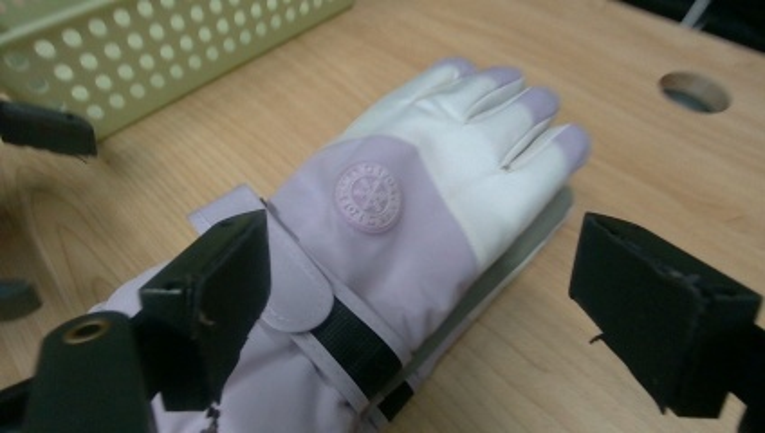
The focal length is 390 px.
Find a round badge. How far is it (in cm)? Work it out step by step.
Pixel: (367, 193)
Edges: (336, 197), (401, 197)
Apparent size = 401 - 336 = 65 px
Actual size ≈ 2.7 cm
Distance from the camera = focal length · actual size / apparent size = 390 · 2.7 / 65 = 16.2 cm
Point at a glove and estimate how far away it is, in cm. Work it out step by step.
Pixel: (412, 202)
Edges: (291, 179), (463, 327)
Apparent size = √((463 - 291)² + (327 - 179)²) = 227 px
Actual size ≈ 10.3 cm
Distance from the camera = focal length · actual size / apparent size = 390 · 10.3 / 227 = 17.7 cm
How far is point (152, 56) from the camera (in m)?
0.263
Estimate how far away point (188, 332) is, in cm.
6.4
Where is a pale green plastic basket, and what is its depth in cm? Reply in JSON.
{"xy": [105, 58], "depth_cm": 24.3}
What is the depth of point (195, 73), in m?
0.293
